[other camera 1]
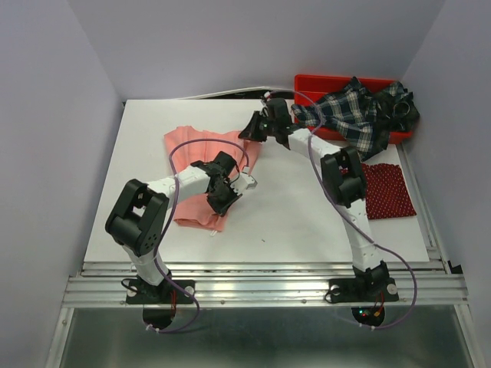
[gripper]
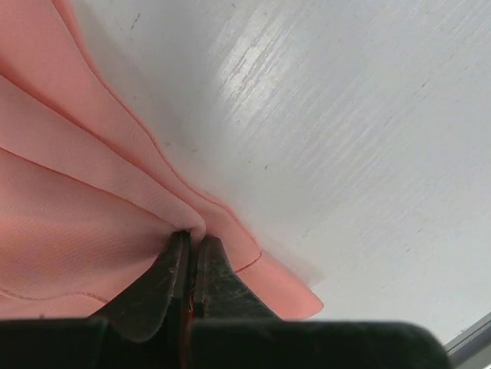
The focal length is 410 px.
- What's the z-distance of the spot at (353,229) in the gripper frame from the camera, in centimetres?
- 16 cm
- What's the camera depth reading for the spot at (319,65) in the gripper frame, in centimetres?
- 13 cm
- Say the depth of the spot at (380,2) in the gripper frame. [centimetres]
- 12 cm
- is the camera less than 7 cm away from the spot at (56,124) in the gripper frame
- no
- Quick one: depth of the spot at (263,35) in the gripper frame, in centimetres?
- 12 cm
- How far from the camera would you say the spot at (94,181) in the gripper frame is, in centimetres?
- 13 cm
